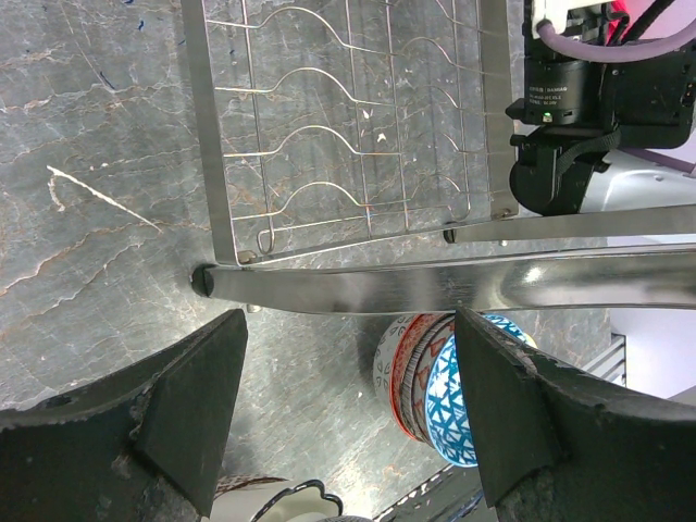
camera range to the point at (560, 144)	338 millimetres.
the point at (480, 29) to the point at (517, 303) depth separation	321 millimetres.
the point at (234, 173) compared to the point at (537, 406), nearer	The point at (537, 406).
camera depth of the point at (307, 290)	191 millimetres.
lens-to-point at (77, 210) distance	241 millimetres.
